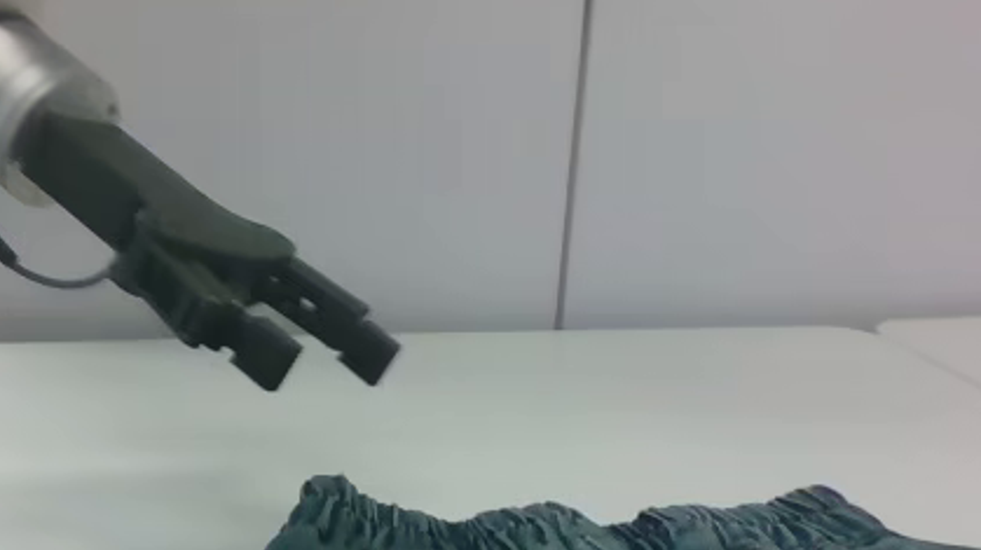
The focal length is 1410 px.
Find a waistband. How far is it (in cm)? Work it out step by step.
Location: (499, 539)
Endpoints: (289, 520), (888, 532)
Apparent size = sqrt((888 - 289)^2 + (532 - 520)^2) = 599 px
Physical size: about 23.2 cm
Depth = focal length * physical size / apparent size = 1410 * 23.2 / 599 = 54.6 cm
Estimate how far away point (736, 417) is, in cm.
73.5
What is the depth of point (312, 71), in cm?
79.9
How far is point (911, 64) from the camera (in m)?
0.824
